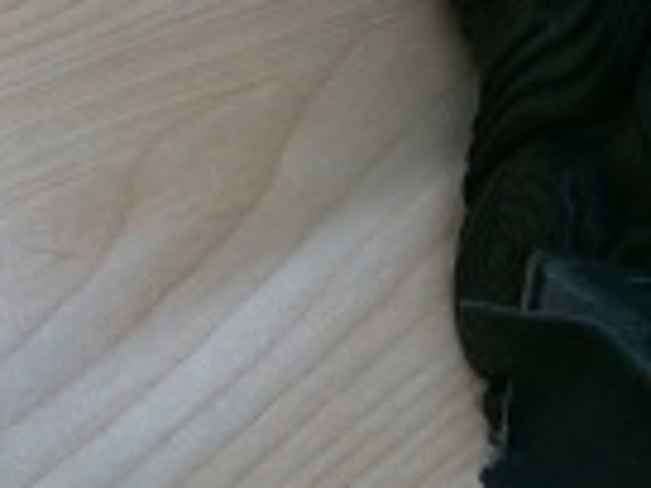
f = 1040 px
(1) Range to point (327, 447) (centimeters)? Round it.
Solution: 18 cm
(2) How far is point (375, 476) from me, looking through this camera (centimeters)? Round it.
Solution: 18 cm
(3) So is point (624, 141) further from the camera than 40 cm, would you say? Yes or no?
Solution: No
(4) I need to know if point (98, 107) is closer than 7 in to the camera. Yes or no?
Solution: No
